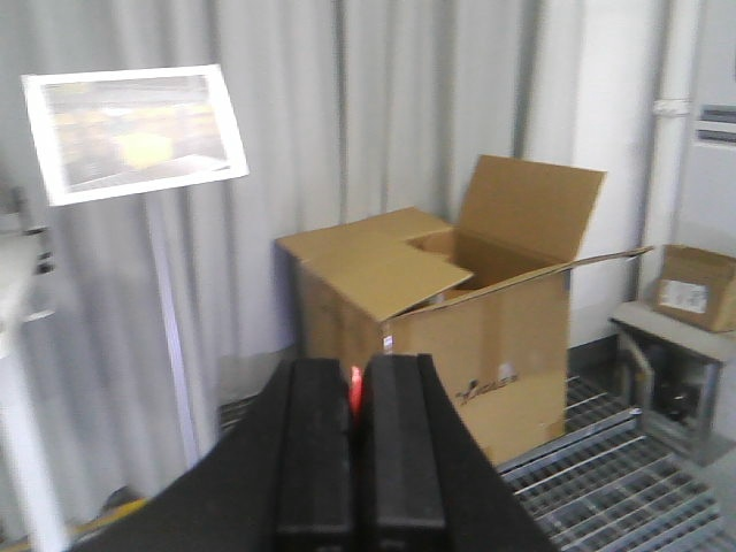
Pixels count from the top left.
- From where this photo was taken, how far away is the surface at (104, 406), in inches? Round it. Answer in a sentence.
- In this image, the depth of the surface at (104, 406) is roughly 57 in.
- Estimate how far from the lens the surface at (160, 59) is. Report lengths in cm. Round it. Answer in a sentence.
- The range from the camera to the surface at (160, 59) is 132 cm.
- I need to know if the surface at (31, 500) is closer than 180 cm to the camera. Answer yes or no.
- Yes
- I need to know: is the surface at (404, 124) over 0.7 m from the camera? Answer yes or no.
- Yes
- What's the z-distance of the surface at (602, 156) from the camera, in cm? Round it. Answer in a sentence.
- The range from the camera to the surface at (602, 156) is 181 cm.
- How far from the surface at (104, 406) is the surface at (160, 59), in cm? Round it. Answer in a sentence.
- distance from the surface at (160, 59) to the surface at (104, 406) is roughly 87 cm
